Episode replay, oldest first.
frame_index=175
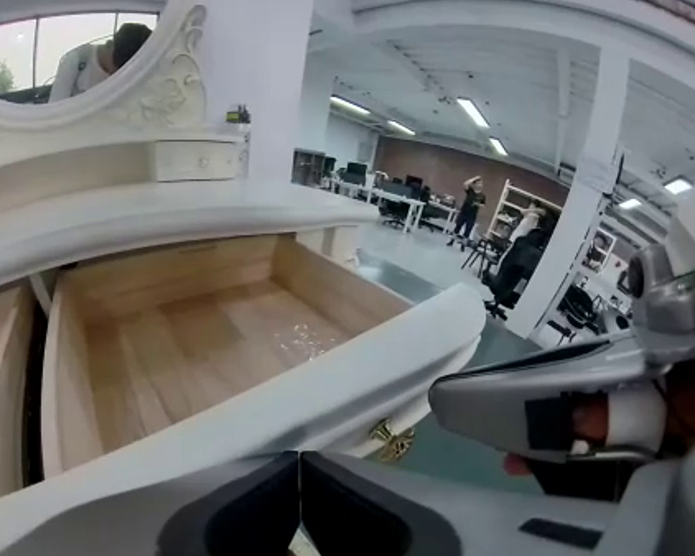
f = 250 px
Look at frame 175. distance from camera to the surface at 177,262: 276 mm
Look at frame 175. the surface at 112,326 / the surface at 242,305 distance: 171 mm
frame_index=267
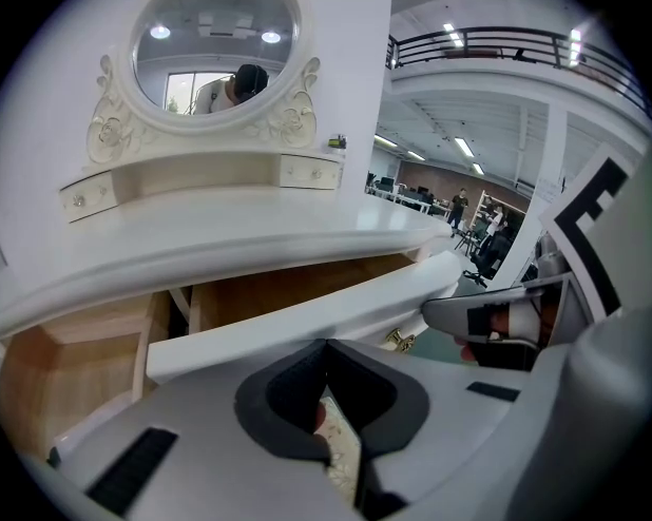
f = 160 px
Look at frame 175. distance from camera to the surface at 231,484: 54 mm
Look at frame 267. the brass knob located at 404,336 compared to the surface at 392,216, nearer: the brass knob located at 404,336
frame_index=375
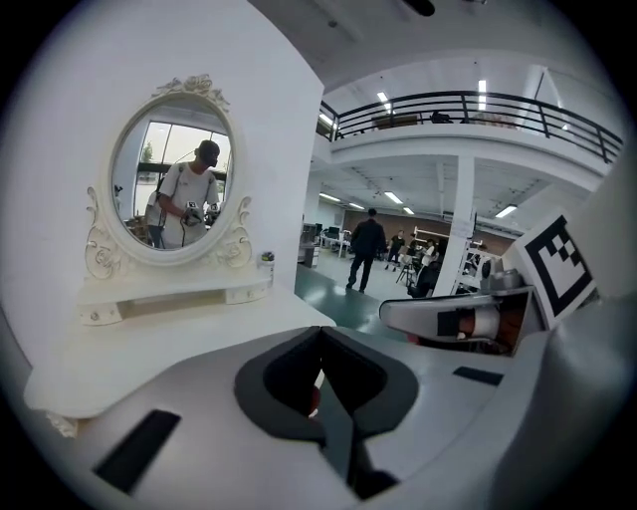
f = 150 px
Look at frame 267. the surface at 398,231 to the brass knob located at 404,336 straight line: 120 mm
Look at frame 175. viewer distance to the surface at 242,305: 317 mm
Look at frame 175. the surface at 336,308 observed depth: 329 mm
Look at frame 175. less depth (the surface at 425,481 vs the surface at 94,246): the surface at 425,481
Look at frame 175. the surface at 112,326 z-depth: 209 mm
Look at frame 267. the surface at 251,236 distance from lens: 109 mm
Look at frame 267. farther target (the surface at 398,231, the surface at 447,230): the surface at 447,230
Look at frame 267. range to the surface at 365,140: 555 mm
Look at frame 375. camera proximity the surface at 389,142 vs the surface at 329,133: the surface at 389,142
